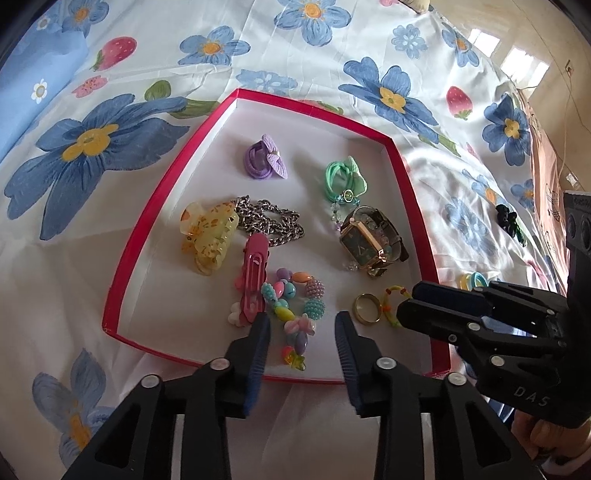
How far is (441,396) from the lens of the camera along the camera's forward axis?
0.184ft

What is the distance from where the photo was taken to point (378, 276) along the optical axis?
0.595ft

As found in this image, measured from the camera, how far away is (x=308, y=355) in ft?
0.439

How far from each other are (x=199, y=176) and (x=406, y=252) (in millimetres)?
189

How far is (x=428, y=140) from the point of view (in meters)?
0.436

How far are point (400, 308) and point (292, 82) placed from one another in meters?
0.433

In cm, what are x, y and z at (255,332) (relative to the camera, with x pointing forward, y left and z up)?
(10.0, 1.8, -4.0)

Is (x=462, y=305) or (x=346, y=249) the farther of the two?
(x=346, y=249)

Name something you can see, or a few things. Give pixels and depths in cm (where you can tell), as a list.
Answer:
- gold ring (367, 307)
- silver chain (267, 221)
- dark scrunchie (510, 221)
- gold watch (370, 237): 16.9 cm
- pink clip (254, 276): 14.4 cm
- red-rimmed box (143, 241): 12.7 cm

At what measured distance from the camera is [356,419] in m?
0.109

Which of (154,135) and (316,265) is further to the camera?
(154,135)

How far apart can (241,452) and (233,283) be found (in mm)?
103

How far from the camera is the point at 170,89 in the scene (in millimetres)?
304

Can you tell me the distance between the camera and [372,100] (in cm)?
45.3

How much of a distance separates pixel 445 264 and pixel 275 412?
0.687ft

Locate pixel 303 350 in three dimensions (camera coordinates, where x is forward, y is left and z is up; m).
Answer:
(0.122, -0.004, -0.061)

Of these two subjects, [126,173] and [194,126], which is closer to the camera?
[126,173]

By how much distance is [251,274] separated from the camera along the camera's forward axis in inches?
5.65
